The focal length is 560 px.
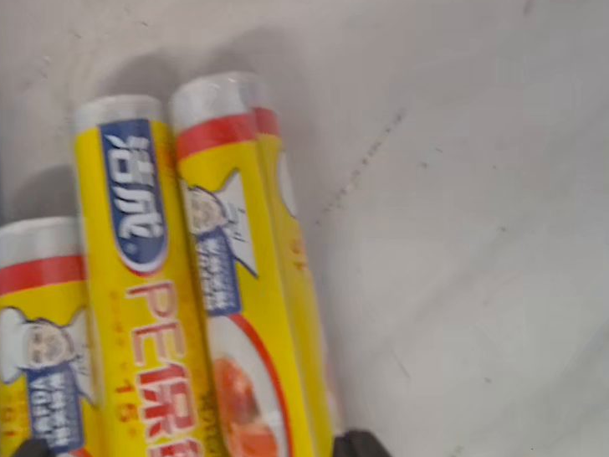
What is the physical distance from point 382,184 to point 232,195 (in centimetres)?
6.5

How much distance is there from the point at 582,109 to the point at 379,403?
0.410ft

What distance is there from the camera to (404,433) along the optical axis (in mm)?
222

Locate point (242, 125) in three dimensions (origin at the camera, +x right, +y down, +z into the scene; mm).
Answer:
(-23, -35, 198)

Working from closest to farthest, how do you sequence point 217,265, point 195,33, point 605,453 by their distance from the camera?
point 217,265 → point 605,453 → point 195,33

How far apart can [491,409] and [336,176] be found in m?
0.092

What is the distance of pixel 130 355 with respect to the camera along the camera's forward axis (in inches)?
7.49

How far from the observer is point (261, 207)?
0.638 feet

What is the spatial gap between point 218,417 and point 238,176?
0.250ft

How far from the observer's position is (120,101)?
0.202 meters

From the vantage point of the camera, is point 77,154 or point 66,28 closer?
point 77,154

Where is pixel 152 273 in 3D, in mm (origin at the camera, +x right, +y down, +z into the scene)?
(-54, 14, 195)

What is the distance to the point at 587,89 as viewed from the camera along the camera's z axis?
229 mm

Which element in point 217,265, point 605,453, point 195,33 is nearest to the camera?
point 217,265

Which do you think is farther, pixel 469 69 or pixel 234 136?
pixel 469 69

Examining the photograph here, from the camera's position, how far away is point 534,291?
22.4 centimetres

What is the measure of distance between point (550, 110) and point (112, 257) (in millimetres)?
169

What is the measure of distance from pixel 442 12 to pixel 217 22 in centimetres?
9.4

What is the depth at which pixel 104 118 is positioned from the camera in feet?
0.656

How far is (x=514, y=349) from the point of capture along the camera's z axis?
0.729ft

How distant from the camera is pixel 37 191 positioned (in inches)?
9.39

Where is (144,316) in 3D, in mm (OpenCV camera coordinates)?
(-56, 28, 192)
